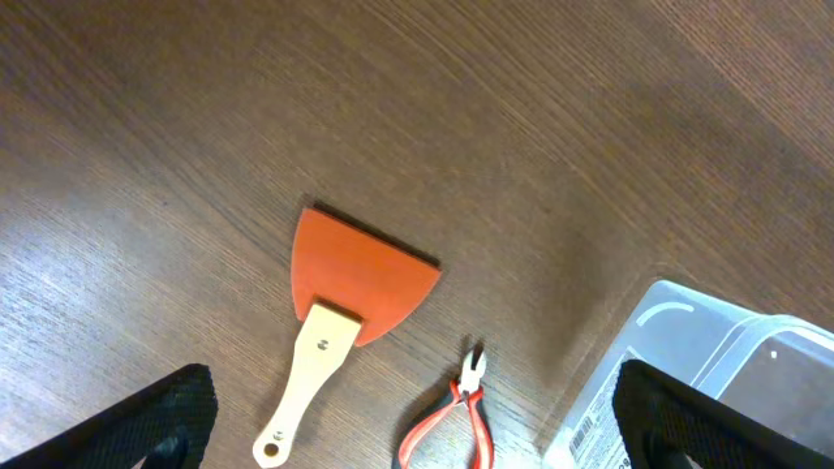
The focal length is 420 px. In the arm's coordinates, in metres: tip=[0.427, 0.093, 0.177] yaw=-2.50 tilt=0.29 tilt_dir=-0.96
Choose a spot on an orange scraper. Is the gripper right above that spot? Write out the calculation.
Orange scraper: pixel (362, 282)
Spot straight below the gripper: (414, 239)
Offset right in the picture: about -0.034 m
Offset up in the picture: about -0.027 m
Picture right, in the arm's axes = (cos(yaw), sin(yaw)) = (cos(-2.50), sin(-2.50)) = (-0.801, -0.598)
Picture up, in the arm's axes = (-sin(yaw), cos(yaw)) = (0.598, -0.801)
Move = offset right * picture right + offset up * picture up = -0.034 * (-0.801, -0.598) + (-0.027) * (0.598, -0.801) = (0.011, 0.042) m
New position = tip + move = (0.427, 0.093) + (0.011, 0.042) = (0.438, 0.135) m
Length of the move = sqrt(0.011^2 + 0.042^2) = 0.043 m
Lined up (within 0.02 m)? 0.043 >= 0.02, so no
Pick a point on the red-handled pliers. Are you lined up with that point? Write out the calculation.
Red-handled pliers: pixel (464, 392)
Spot straight below the gripper: (414, 239)
Offset right in the picture: about 0.036 m
Offset up in the picture: about -0.109 m
Picture right, in the arm's axes = (cos(yaw), sin(yaw)) = (cos(-2.50), sin(-2.50)) = (-0.801, -0.598)
Picture up, in the arm's axes = (-sin(yaw), cos(yaw)) = (0.598, -0.801)
Move = offset right * picture right + offset up * picture up = 0.036 * (-0.801, -0.598) + (-0.109) * (0.598, -0.801) = (-0.094, 0.066) m
New position = tip + move = (0.427, 0.093) + (-0.094, 0.066) = (0.333, 0.159) m
Length of the move = sqrt((-0.094)^2 + 0.066^2) = 0.115 m
Lined up (within 0.02 m)? 0.115 >= 0.02, so no
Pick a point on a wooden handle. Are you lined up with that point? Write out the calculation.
Wooden handle: pixel (329, 332)
Spot straight below the gripper: (414, 239)
Offset right in the picture: about -0.056 m
Offset up in the picture: about -0.060 m
Picture right, in the arm's axes = (cos(yaw), sin(yaw)) = (cos(-2.50), sin(-2.50)) = (-0.801, -0.598)
Picture up, in the arm's axes = (-sin(yaw), cos(yaw)) = (0.598, -0.801)
Move = offset right * picture right + offset up * picture up = -0.056 * (-0.801, -0.598) + (-0.060) * (0.598, -0.801) = (0.009, 0.082) m
New position = tip + move = (0.427, 0.093) + (0.009, 0.082) = (0.436, 0.175) m
Length of the move = sqrt(0.009^2 + 0.082^2) = 0.082 m
Lined up (within 0.02 m)? 0.082 >= 0.02, so no
